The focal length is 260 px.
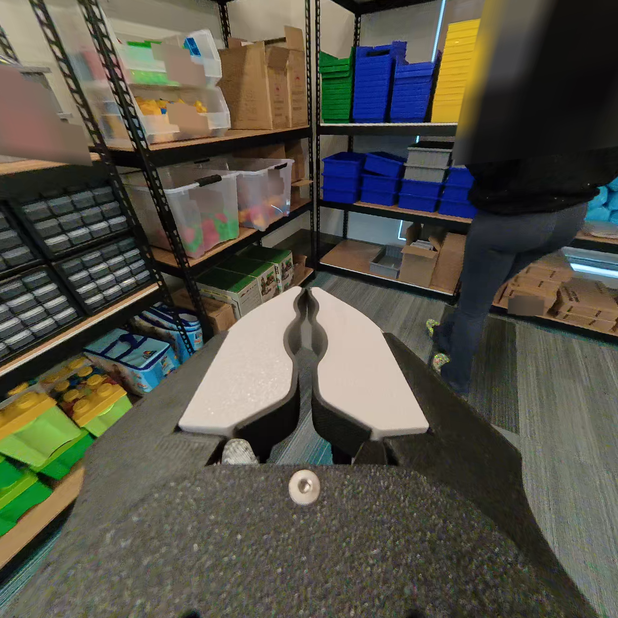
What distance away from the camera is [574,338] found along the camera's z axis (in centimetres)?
169.2

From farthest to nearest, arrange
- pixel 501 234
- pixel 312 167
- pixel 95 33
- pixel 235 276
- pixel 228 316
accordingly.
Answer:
pixel 312 167 > pixel 235 276 > pixel 228 316 > pixel 501 234 > pixel 95 33

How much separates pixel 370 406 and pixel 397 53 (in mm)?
2064

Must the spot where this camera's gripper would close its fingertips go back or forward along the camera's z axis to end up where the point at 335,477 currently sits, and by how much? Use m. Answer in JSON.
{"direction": "back", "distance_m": 0.093}

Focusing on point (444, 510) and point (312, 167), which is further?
point (312, 167)

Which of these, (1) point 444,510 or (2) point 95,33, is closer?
(1) point 444,510

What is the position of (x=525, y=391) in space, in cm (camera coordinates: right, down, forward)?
(116.5, 44.4, 139.5)

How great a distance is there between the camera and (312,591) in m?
0.04

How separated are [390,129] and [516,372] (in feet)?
5.33

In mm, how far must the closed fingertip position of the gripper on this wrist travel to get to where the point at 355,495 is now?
106

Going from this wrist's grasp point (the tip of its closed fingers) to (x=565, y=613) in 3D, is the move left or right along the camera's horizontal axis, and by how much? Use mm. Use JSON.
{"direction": "right", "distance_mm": 39}

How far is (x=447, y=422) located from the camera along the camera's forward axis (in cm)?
6.5

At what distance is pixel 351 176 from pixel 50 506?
7.424ft

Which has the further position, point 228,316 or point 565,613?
point 228,316

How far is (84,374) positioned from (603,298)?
288.9cm

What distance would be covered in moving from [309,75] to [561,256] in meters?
2.00

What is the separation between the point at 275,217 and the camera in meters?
1.56

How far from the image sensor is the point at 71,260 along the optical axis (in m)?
0.80

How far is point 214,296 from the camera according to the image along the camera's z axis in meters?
1.56

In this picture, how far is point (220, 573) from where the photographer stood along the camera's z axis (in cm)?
3.9

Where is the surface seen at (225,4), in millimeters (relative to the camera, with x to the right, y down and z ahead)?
(-498, -1816, 1547)

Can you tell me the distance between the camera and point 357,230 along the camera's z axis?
2.74 metres

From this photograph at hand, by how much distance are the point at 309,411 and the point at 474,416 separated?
1365 mm

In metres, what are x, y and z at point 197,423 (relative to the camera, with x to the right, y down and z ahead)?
(-0.028, 0.028, 0.064)

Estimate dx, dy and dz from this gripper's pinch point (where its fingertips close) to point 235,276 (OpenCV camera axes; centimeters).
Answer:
(-45.5, -19.0, 145.7)

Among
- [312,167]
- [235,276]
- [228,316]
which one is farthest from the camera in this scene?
[312,167]

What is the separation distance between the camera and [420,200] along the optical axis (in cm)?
178.0
